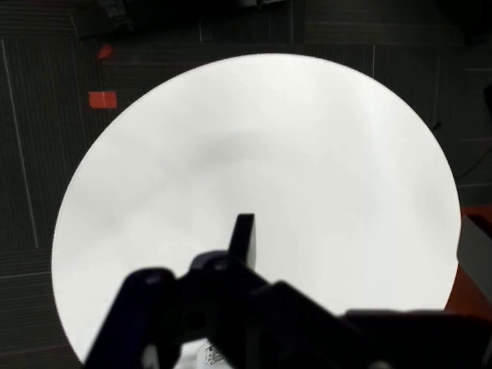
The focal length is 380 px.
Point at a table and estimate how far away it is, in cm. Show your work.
Location: (271, 178)
Edge pixels: (56, 225), (449, 166)
Apparent size = sqrt((449 - 56)^2 + (225 - 166)^2) = 397 px
Real size ≈ 55.7 cm
Depth = focal length * real size / apparent size = 380 * 55.7 / 397 = 53.3 cm
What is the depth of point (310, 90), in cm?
51.0
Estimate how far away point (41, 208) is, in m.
1.12
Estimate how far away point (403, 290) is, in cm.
61.6
